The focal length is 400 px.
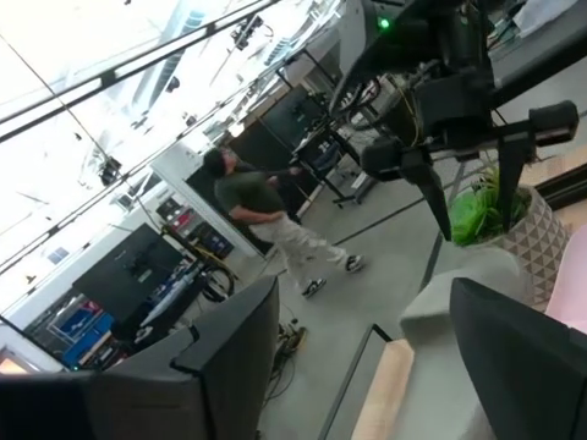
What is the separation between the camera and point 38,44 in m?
3.16

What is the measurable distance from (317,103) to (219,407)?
4898mm

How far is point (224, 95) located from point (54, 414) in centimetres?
518.5

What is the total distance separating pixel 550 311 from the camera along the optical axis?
0.923 ft

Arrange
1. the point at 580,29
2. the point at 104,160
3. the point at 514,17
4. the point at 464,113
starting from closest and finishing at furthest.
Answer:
the point at 464,113
the point at 580,29
the point at 514,17
the point at 104,160

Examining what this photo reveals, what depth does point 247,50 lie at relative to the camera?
4865 millimetres

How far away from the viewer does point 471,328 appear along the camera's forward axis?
0.09 metres

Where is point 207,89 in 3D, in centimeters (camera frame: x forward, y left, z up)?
(484.2, 101.8, 155.2)

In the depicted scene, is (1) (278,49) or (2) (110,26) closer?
(2) (110,26)

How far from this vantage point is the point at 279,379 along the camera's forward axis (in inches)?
110.99

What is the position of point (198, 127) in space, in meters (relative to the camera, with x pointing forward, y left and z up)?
(4.879, 1.125, 1.106)

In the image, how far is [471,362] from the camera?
0.09 meters

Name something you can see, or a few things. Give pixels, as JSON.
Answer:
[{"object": "person", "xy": [265, 214]}]

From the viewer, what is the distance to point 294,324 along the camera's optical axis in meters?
3.31

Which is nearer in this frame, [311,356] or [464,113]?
[464,113]

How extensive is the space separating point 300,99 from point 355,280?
2.60 meters

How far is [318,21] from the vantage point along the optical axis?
4.86m

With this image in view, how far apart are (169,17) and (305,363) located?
132.16 inches
